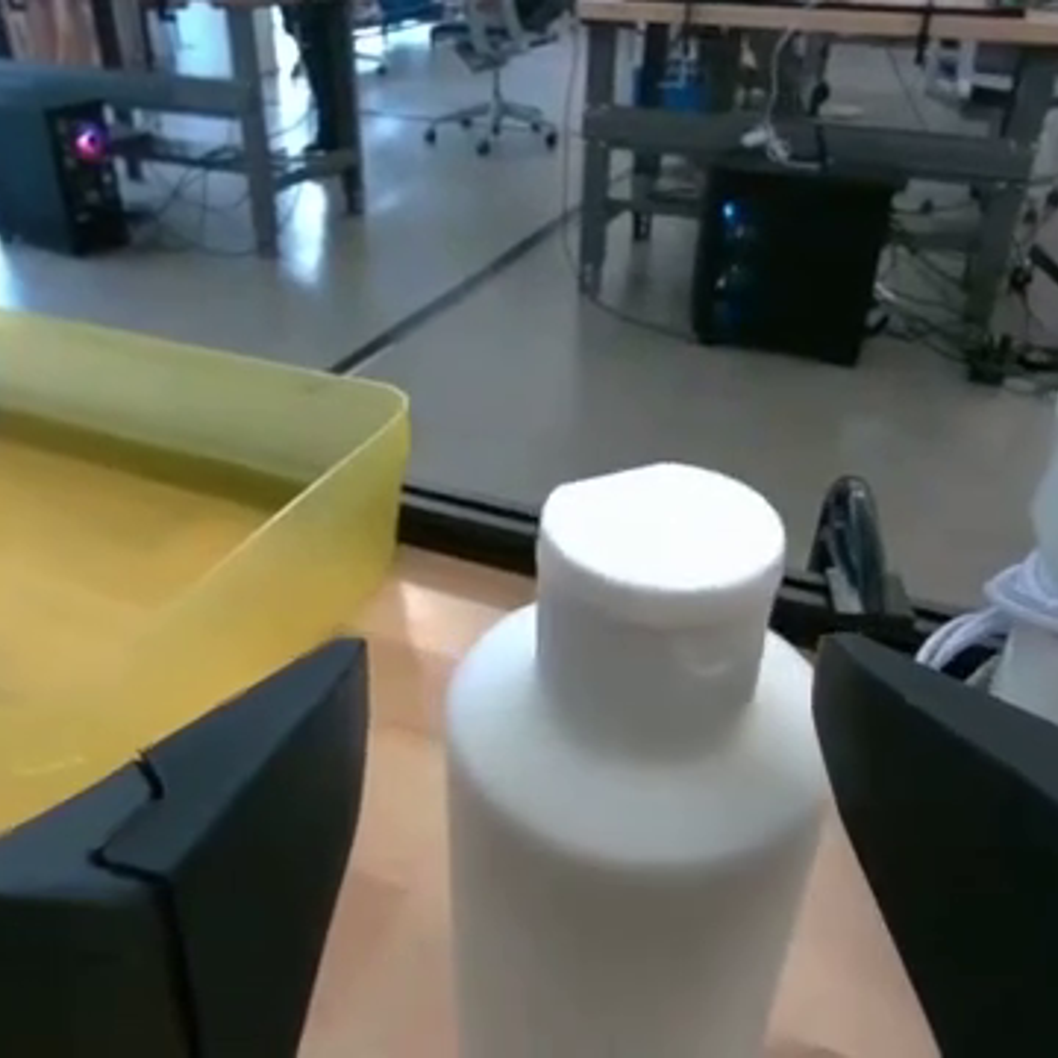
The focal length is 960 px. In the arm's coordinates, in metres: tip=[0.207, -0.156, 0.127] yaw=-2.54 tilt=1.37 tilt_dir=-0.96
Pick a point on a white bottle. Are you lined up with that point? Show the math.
White bottle: pixel (653, 736)
Spot straight below the gripper: (615, 683)
Gap right in the picture ≈ 0.004 m
Gap up in the picture ≈ -0.007 m
Picture right, in the arm's axes = (cos(yaw), sin(yaw)) = (cos(-2.54), sin(-2.54)) = (-0.824, -0.566)
Picture up, in the arm's axes = (-sin(yaw), cos(yaw)) = (0.566, -0.824)
Move = gap right · picture right + gap up · picture up = 0.004 · (-0.824, -0.566) + (-0.007) · (0.566, -0.824) = (-0.007, 0.004) m
New position = tip + move = (0.207, -0.156) + (-0.007, 0.004) = (0.200, -0.152) m
Distance to move = √((-0.007)² + 0.004²) = 0.008 m
Lined up (within 0.02 m)? 0.008 < 0.02, so yes
